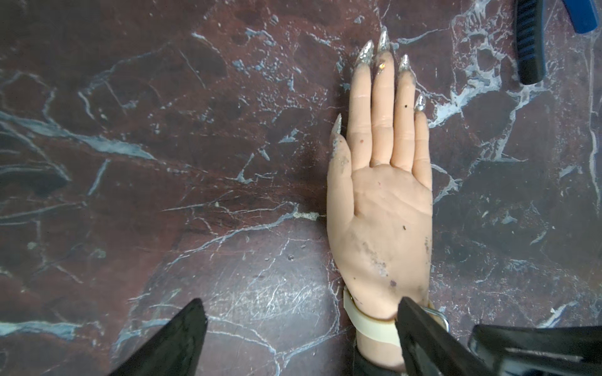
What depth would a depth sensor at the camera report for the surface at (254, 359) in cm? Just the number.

15.6

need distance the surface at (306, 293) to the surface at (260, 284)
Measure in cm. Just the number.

3.8

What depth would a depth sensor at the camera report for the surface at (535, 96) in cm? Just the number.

23.3

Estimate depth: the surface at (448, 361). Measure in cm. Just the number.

6.3

